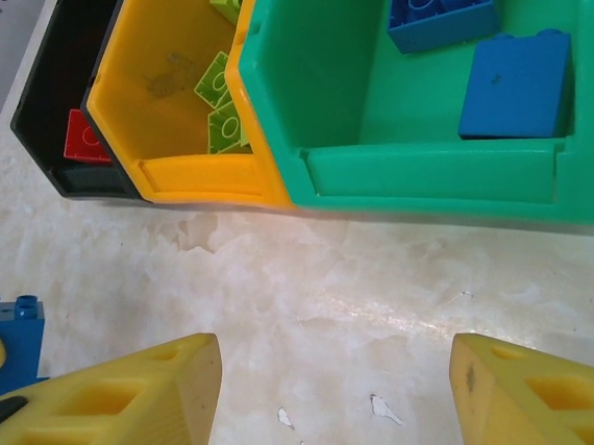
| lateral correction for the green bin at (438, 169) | right |
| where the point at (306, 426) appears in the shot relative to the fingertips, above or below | below |
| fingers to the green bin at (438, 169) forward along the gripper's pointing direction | 6 centimeters |
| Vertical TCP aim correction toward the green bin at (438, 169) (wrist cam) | up |
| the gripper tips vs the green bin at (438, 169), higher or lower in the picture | lower |
